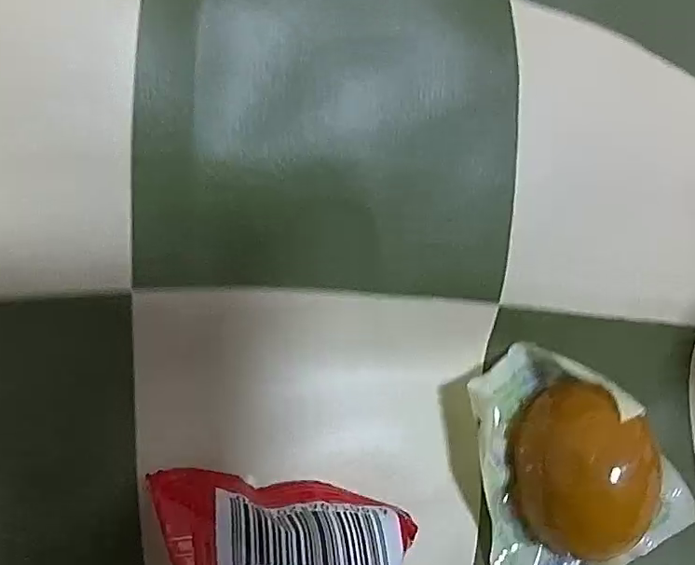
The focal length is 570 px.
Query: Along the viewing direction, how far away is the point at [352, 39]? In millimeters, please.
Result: 106
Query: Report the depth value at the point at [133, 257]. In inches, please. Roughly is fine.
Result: 4
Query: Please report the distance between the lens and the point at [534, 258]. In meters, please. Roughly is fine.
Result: 0.12
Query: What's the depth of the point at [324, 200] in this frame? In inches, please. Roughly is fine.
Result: 4
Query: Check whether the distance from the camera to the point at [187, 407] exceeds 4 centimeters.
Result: yep
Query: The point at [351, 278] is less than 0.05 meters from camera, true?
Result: nope
